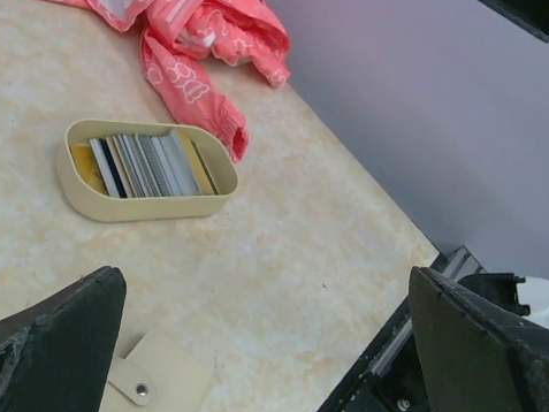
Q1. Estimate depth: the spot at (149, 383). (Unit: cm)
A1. It's roughly 38.2 cm from the lens.

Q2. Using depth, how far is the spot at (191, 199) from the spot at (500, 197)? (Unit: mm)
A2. 543 mm or so.

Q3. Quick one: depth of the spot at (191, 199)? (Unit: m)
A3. Estimated at 0.505 m.

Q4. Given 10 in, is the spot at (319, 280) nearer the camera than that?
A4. Nope.

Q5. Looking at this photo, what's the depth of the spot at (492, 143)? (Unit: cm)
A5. About 79.3 cm from the camera.

